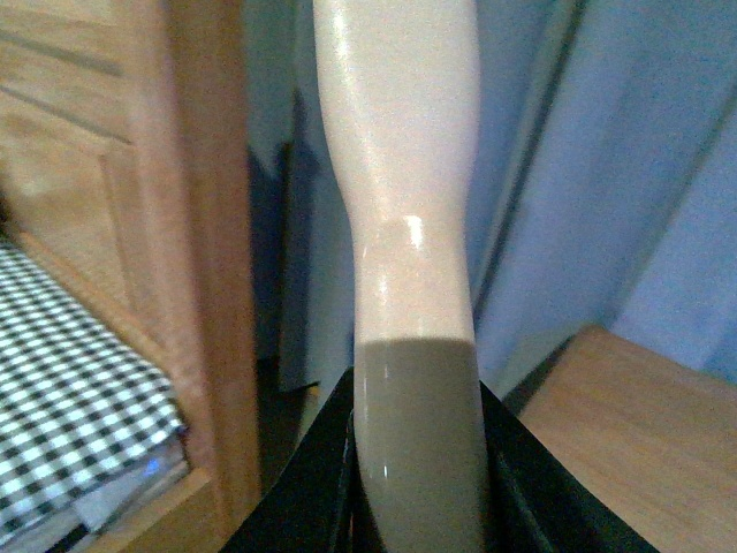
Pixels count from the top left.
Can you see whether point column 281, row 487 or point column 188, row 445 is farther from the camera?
The farther one is point column 188, row 445.

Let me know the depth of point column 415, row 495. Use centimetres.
7.0 centimetres from the camera.

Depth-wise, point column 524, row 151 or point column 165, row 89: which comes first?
Point column 165, row 89, it seems.

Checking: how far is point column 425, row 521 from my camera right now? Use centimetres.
The depth is 6.9 centimetres.

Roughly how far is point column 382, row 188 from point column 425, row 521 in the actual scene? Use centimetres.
Best guess: 5.9 centimetres.

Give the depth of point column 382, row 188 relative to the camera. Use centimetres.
It's 9.0 centimetres away.

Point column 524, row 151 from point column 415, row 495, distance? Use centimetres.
I'd say 51.3 centimetres.

